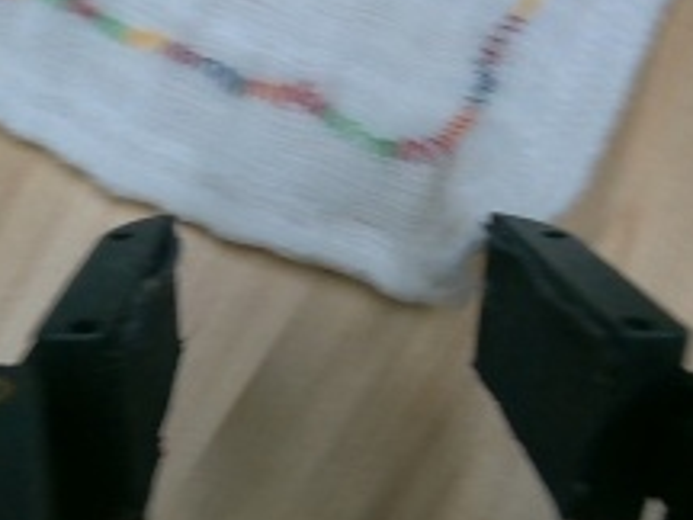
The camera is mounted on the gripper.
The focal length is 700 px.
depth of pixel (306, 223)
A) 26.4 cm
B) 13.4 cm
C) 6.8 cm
B
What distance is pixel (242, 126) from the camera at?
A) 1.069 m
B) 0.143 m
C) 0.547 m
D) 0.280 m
B
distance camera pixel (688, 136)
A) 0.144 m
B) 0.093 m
A
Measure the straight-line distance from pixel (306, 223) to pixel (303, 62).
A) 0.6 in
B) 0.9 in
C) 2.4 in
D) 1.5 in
D
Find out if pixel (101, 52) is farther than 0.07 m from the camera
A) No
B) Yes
B
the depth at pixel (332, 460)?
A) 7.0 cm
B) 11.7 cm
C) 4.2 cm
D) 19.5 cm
B
